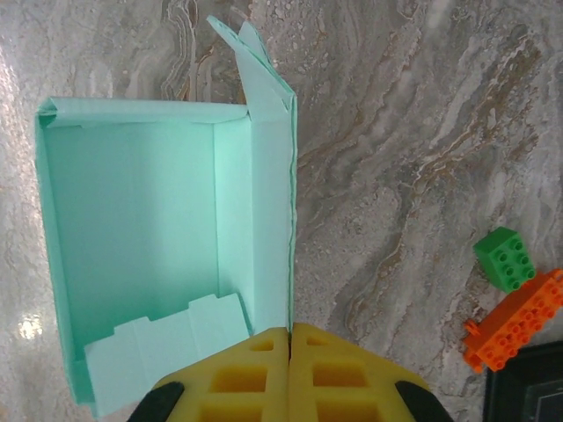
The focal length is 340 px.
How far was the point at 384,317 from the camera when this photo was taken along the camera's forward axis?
0.987ft

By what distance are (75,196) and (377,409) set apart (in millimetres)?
170

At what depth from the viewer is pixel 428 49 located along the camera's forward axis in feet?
0.83

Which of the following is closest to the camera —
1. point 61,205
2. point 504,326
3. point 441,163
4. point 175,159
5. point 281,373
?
point 281,373

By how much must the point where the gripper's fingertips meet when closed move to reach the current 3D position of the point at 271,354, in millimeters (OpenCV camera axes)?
(-3, -5, -20)

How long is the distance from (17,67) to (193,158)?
4.57 inches

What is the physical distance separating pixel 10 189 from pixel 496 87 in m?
0.36

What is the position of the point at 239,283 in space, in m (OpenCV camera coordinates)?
(-0.030, 0.051, 0.242)

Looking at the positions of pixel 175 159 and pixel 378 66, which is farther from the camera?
pixel 378 66

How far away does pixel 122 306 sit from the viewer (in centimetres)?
20.0

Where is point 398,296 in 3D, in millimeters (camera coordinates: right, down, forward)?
(100, 74, 298)

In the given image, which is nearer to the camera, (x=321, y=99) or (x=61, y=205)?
(x=61, y=205)

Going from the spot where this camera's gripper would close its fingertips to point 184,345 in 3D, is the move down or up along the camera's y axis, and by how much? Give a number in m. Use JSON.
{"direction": "down", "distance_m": 0.044}

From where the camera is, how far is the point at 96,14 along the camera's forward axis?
0.21 m

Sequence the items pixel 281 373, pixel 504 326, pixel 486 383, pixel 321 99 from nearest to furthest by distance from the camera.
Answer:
pixel 281 373, pixel 321 99, pixel 504 326, pixel 486 383

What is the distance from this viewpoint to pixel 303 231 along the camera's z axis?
26.6 centimetres

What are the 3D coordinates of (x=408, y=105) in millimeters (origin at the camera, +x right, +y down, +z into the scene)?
(95, -81, 259)

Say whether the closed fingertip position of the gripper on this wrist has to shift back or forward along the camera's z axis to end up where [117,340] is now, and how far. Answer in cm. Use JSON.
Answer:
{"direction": "forward", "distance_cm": 9.3}

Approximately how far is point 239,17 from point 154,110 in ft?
0.33

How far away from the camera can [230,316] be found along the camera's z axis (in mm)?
229

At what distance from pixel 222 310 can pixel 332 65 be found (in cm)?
18.5

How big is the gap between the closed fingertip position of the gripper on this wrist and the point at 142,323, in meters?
0.13

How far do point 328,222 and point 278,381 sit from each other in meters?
0.21

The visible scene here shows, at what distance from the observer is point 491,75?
0.27 meters

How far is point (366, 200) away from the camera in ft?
0.89

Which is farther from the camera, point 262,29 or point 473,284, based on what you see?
point 473,284

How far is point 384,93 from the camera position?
0.25m
